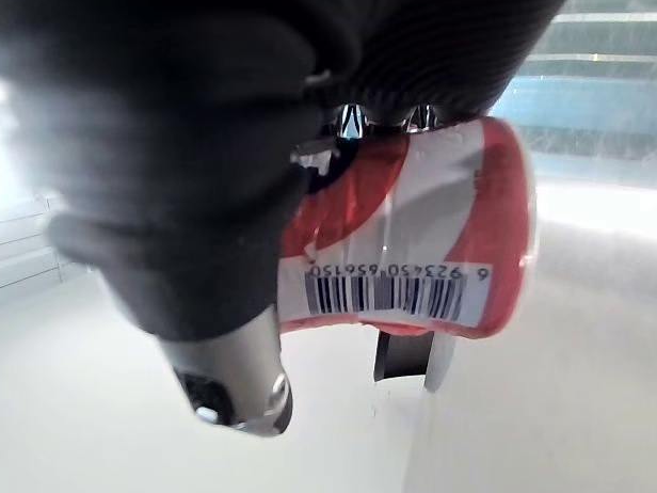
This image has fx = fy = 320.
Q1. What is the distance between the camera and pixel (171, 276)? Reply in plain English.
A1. That's 6.2 centimetres.

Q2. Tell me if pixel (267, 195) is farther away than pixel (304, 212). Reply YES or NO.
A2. NO.

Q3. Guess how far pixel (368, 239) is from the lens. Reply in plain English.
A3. About 9.4 centimetres from the camera.

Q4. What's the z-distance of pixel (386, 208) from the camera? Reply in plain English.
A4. Looks like 9.4 centimetres.

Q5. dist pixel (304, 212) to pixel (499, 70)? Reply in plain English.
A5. ~5.9 centimetres

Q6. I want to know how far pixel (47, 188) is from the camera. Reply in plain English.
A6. The depth is 6.0 centimetres.

